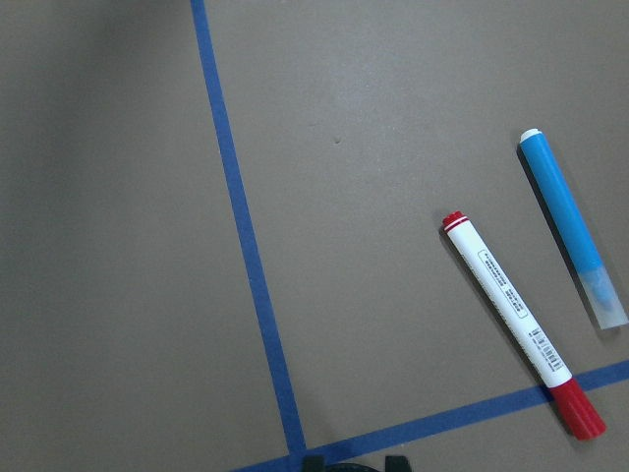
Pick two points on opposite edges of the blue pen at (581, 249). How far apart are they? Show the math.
Physical span ≈ 13.1 cm
Endpoints: (529, 130), (615, 326)
Span in the image = √((615 - 529)² + (326 - 130)²) = 214 px
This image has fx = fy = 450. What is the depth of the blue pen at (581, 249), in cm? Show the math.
Distance from the camera = focal length · physical span / span in the image = 450 · 13.1 / 214 = 27.5 cm
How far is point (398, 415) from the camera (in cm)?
25.5
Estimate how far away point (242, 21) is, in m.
0.340
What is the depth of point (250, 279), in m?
0.279
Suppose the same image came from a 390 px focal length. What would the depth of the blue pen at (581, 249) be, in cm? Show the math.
Distance from the camera = focal length · physical span / span in the image = 390 · 13.1 / 214 = 23.9 cm
